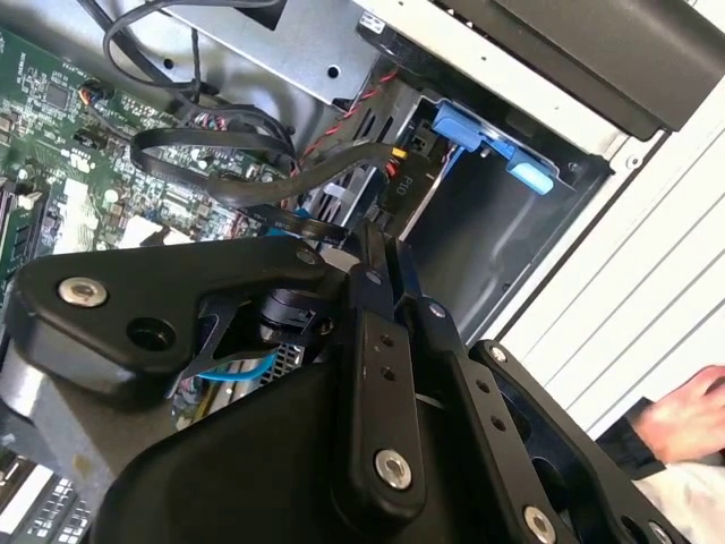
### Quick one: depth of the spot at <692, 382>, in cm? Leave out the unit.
41.6

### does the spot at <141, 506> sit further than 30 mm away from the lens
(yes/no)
yes

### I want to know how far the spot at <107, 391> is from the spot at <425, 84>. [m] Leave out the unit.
0.130

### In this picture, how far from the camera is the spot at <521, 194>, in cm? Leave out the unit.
20.2

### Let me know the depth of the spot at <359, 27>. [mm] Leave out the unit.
157

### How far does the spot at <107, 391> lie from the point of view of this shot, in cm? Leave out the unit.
6.7

